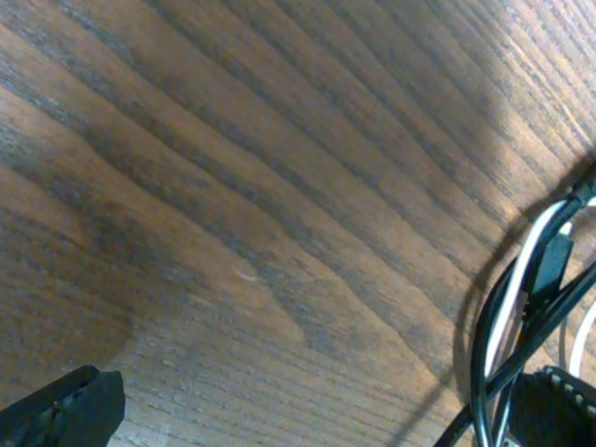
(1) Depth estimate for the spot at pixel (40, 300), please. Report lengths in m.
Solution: 0.101 m
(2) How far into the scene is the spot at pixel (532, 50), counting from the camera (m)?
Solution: 0.142 m
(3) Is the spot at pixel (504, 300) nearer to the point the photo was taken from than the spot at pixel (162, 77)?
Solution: No
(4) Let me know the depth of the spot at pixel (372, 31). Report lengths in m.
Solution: 0.120 m
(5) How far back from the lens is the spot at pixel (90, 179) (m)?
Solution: 0.101 m
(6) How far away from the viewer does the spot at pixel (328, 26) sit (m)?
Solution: 0.115 m
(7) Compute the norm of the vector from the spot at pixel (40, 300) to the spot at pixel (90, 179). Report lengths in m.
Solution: 0.028 m
